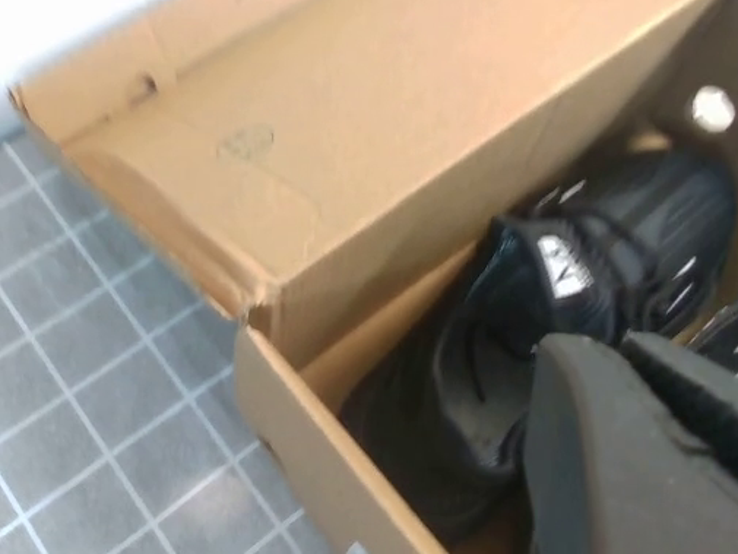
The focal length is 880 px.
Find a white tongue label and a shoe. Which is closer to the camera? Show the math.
White tongue label: at (569, 275), depth: about 39.7 cm
Shoe: at (617, 253), depth: about 43.7 cm
Comparison: 39.7 < 43.7
Closer: white tongue label
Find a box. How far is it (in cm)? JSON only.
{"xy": [314, 122], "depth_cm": 44.1}
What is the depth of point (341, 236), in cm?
37.4
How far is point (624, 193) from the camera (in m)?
0.477
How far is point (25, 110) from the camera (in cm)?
48.7
